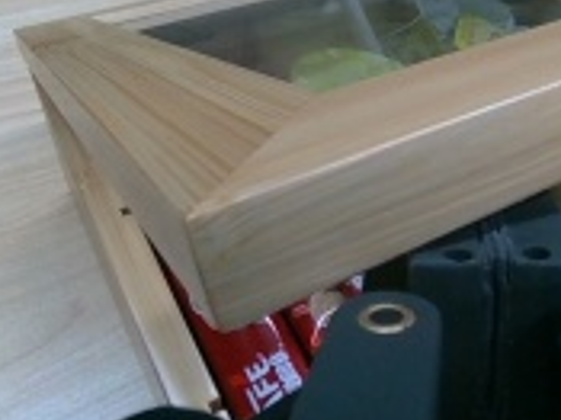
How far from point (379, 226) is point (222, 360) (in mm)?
124

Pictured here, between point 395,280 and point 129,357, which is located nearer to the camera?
point 395,280

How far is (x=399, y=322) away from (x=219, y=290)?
0.019 meters

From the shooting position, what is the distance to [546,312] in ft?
0.252

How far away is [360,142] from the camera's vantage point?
3.09 inches

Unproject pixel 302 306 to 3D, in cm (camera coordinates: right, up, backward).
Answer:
(0.7, -2.7, -20.2)

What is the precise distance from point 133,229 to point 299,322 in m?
0.059

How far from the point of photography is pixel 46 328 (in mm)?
281

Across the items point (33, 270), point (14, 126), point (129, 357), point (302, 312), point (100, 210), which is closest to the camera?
point (302, 312)

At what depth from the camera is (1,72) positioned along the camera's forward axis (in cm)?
36.4

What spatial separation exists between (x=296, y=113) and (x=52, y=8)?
1.119ft

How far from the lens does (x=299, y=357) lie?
19.4cm

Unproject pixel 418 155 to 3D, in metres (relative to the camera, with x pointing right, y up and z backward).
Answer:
(0.016, 0.006, -0.078)

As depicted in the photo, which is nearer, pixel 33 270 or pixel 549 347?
pixel 549 347

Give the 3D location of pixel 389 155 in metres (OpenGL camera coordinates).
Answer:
(0.012, 0.006, -0.077)

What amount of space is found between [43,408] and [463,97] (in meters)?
0.222

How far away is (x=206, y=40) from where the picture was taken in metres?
0.260

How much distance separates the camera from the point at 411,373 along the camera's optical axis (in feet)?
0.206

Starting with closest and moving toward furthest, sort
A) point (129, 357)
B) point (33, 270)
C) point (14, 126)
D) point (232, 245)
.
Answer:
point (232, 245) → point (129, 357) → point (33, 270) → point (14, 126)

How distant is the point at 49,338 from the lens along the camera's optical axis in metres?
0.279

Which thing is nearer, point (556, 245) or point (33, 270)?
point (556, 245)

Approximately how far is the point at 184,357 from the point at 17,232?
5.64 inches

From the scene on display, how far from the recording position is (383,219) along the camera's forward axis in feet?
0.262
